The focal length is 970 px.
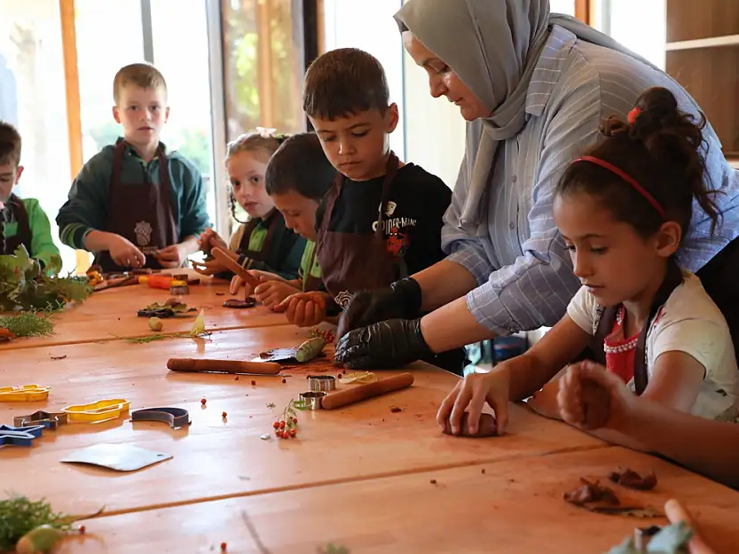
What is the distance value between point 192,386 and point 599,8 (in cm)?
286

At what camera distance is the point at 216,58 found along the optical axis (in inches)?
225

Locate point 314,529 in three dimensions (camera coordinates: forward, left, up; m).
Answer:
(1.02, 0.06, -0.27)

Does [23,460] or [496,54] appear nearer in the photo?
[23,460]

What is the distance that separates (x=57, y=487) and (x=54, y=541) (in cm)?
20

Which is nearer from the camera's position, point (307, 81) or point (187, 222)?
point (307, 81)

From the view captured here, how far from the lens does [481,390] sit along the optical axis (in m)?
1.40

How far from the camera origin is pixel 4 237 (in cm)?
350

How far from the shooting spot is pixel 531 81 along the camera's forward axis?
1926 mm

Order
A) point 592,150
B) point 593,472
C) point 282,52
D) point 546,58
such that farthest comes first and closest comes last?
1. point 282,52
2. point 546,58
3. point 592,150
4. point 593,472

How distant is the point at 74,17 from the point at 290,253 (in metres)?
3.12

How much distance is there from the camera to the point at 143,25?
225 inches

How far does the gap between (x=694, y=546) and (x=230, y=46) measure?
16.9 ft

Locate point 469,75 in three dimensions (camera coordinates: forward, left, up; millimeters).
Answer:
(1964, -202, 407)

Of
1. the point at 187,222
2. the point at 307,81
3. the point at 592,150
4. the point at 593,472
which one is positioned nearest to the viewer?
the point at 593,472

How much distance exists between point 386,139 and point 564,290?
32.0 inches

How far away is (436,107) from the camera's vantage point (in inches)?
209

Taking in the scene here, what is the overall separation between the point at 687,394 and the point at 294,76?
4497mm

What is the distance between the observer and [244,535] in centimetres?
101

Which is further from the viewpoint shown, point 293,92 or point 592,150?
point 293,92

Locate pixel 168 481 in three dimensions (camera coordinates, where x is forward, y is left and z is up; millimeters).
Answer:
(1193, 250, -254)

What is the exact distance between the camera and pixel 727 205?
1.68m

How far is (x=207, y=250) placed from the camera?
10.8 feet
